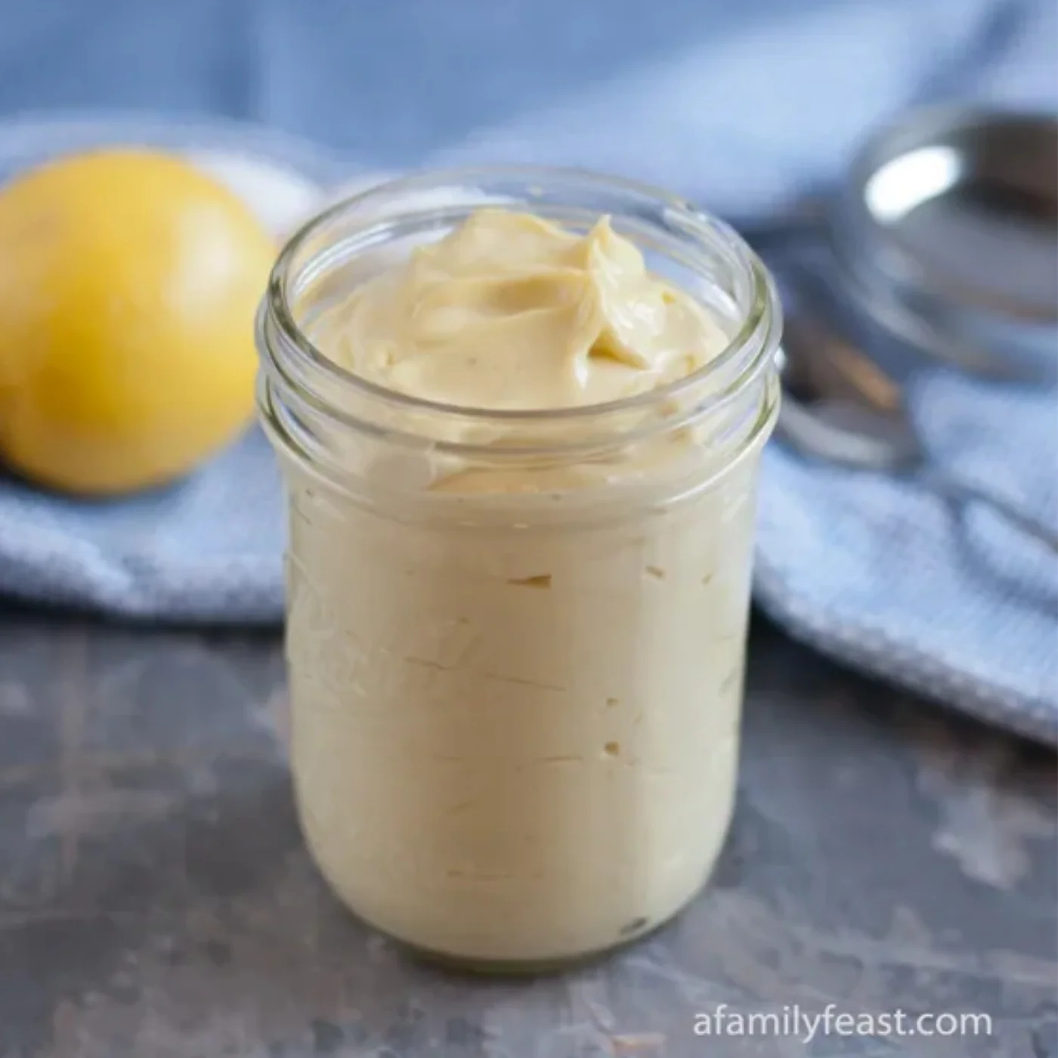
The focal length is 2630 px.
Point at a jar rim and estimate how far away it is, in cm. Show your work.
Location: (529, 174)
Opposite edges: (271, 271), (779, 309)
Apparent size = sqrt((779 - 271)^2 + (309 - 271)^2) = 509 px
Real size: about 7.0 cm
Distance from the camera = focal length * real size / apparent size = 2630 * 7.0 / 509 = 36.2 cm
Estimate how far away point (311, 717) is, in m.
0.380
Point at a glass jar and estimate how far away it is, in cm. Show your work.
Location: (518, 600)
Opposite edges: (518, 174), (518, 968)
Apparent size = 968 - 174 = 794 px
Real size: about 10.9 cm
Distance from the camera = focal length * real size / apparent size = 2630 * 10.9 / 794 = 36.1 cm
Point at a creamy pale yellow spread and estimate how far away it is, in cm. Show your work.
Location: (521, 617)
Opposite edges: (505, 960), (531, 220)
Apparent size = sqrt((531 - 505)^2 + (960 - 220)^2) = 740 px
Real size: about 10.1 cm
Distance from the camera = focal length * real size / apparent size = 2630 * 10.1 / 740 = 35.9 cm
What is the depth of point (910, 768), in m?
0.431
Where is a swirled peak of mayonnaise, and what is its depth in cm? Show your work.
Location: (521, 320)
Opposite edges: (330, 320), (711, 320)
Apparent size = 711 - 330 = 381 px
Real size: about 5.1 cm
Distance from the camera = focal length * real size / apparent size = 2630 * 5.1 / 381 = 35.2 cm
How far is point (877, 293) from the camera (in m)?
0.515
